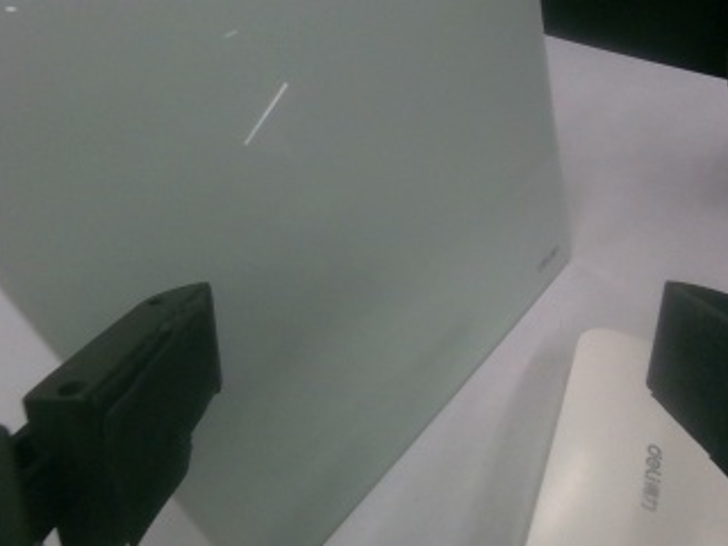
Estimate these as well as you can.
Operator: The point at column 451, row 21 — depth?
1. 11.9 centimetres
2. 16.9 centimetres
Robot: 2
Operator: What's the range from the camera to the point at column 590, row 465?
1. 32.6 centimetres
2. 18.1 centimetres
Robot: 2
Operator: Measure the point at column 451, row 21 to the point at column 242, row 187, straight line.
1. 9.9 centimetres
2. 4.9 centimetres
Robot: 1
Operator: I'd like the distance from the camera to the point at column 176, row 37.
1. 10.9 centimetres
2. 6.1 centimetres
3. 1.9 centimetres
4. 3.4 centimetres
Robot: 1
